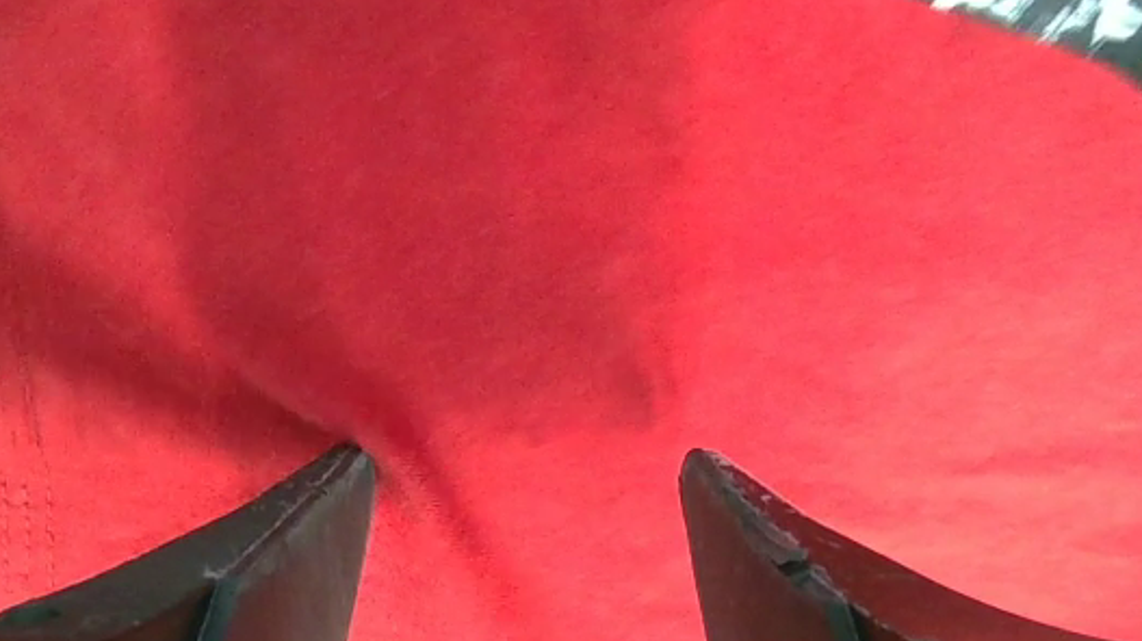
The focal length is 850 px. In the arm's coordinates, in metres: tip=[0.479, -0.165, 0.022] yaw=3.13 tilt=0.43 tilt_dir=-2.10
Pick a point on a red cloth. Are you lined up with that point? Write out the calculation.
Red cloth: at (456, 148)
Going straight down, the gripper lands at: (517, 443)
Error right in the image ≈ -0.010 m
Error up in the image ≈ 0.054 m
Image right, in the arm's axes = (cos(yaw), sin(yaw)) = (cos(3.13), sin(3.13)) = (-1.000, 0.012)
Image up, in the arm's axes = (-sin(yaw), cos(yaw)) = (-0.012, -1.000)
Move = error right * image right + error up * image up = -0.010 * (-1.000, 0.012) + 0.054 * (-0.012, -1.000) = (0.009, -0.054) m
Goal = tip + move = (0.479, -0.165) + (0.009, -0.054) = (0.488, -0.219) m
Length of the move = sqrt(0.009^2 + (-0.054)^2) = 0.055 m
Lined up (within 0.02 m)? 0.055 >= 0.02, so no
